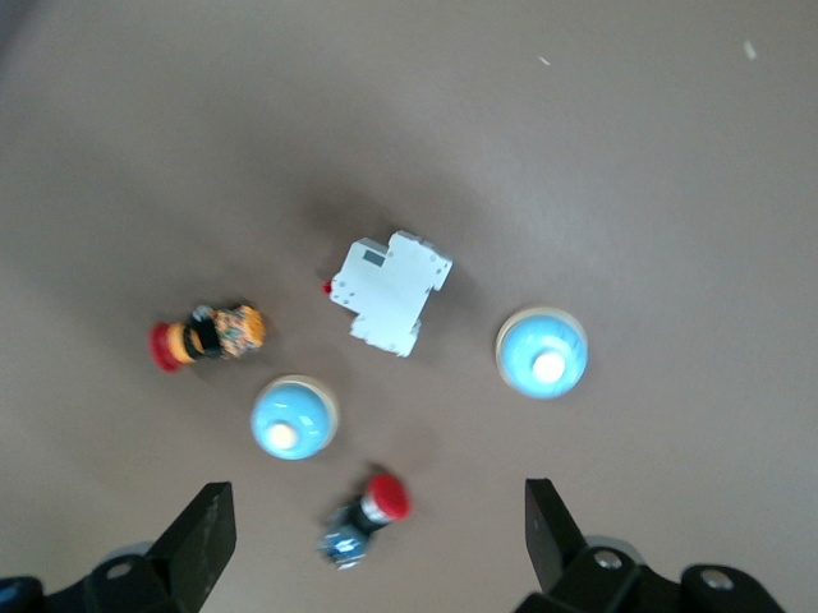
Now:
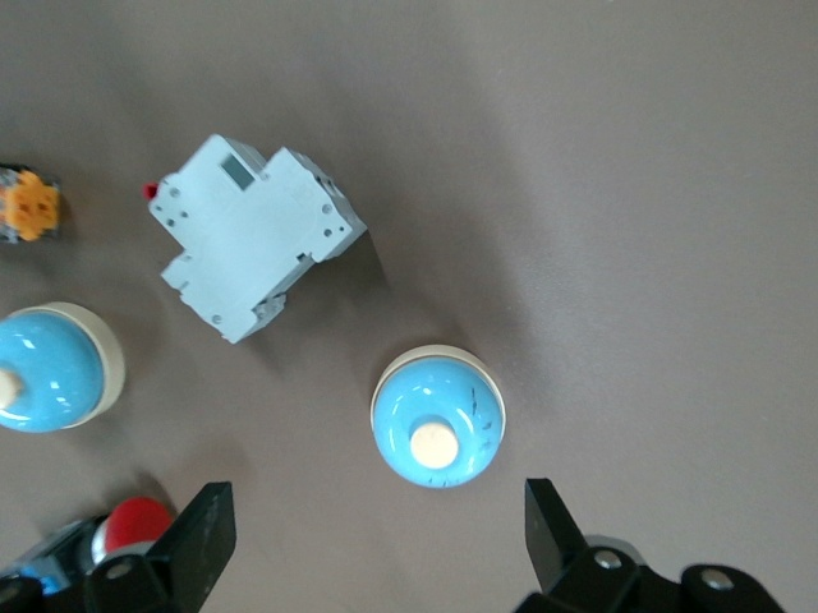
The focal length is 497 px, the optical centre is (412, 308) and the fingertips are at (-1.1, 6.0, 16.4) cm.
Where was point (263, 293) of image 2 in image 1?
[413, 320]
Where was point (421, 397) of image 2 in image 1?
[529, 343]
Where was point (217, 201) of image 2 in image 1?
[368, 278]
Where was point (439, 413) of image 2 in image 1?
[544, 346]
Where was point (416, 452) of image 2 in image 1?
[539, 376]
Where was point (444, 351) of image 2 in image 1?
[529, 313]
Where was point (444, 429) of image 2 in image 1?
[551, 354]
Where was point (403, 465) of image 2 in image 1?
[533, 388]
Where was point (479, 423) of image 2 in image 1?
[570, 343]
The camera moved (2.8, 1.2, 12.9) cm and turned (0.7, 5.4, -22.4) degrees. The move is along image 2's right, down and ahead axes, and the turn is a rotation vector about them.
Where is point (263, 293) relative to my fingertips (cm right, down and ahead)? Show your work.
Match in image 1: (413, 320)
Lens distortion: small
Without the rotation = (413, 320) rotated by (-0.7, -5.4, 22.4) degrees = (361, 316)
Disparity in x = 361 - 263 = 98 px
Pixels from centre = 361 - 412 = -51 px
Depth = (focal length * move right - pixels from centre * move ahead) / disparity = (497 * 2.8 - (-51) * 12.9) / 98 = (1391.6 - (-657.9)) / 98 = 2049.5 / 98 = 20.9 cm
Right of the camera = (x - centre x) * depth / focal length = (263 - 412) * 20.9 / 497 = -6.3 cm
Down from the camera = (y - centre y) * depth / focal length = (293 - 308) * 20.9 / 497 = -0.6 cm
From the fingertips = (right, down, depth) - fingertips = (-6.3, -0.6, 20.9) - (-1.1, 6.0, 16.4) = (-5.2, -6.6, 4.5) cm
Would the fingertips close on that exact spot? no
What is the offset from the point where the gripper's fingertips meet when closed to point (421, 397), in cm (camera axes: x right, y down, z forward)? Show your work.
Match in image 1: (529, 343)
Lens distortion: small
Without the rotation = (529, 343) rotated by (-0.7, -5.4, 22.4) degrees = (459, 381)
Disparity in x = 459 - 421 = 38 px
Pixels from centre = 459 - 412 = 47 px
Depth = (focal length * move right - pixels from centre * move ahead) / disparity = (497 * 2.8 - 47 * 12.9) / 38 = (1391.6 - 606.3) / 38 = 785.3 / 38 = 20.7 cm
Right of the camera = (x - centre x) * depth / focal length = (421 - 412) * 20.7 / 497 = 0.4 cm
Down from the camera = (y - centre y) * depth / focal length = (397 - 308) * 20.7 / 497 = 3.7 cm
From the fingertips = (right, down, depth) - fingertips = (0.4, 3.7, 20.7) - (-1.1, 6.0, 16.4) = (1.5, -2.3, 4.3) cm
Would the fingertips close on that exact spot? no
